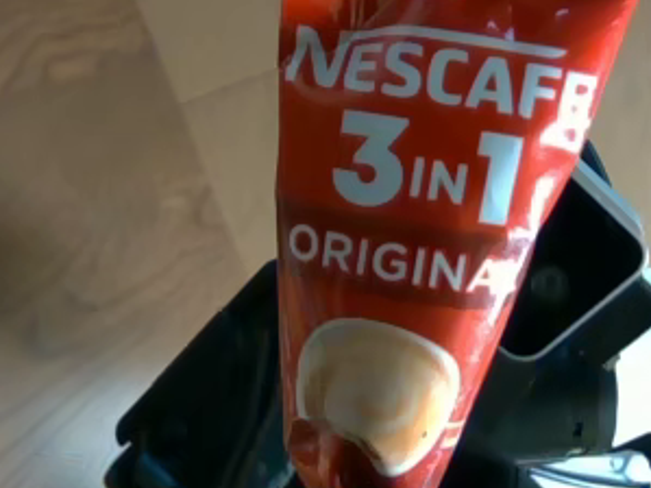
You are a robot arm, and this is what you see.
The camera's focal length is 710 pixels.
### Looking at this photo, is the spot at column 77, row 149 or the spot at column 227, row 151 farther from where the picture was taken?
The spot at column 227, row 151

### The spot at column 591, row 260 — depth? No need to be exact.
Approximately 16 cm

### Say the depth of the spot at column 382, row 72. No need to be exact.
Approximately 7 cm

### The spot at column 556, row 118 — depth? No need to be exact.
Approximately 7 cm

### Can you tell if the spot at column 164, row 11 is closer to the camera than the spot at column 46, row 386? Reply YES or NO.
NO

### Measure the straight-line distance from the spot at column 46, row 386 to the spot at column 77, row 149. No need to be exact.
Approximately 26 cm

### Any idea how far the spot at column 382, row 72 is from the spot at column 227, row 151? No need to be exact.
Approximately 96 cm

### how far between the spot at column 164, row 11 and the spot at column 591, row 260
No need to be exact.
Approximately 91 cm

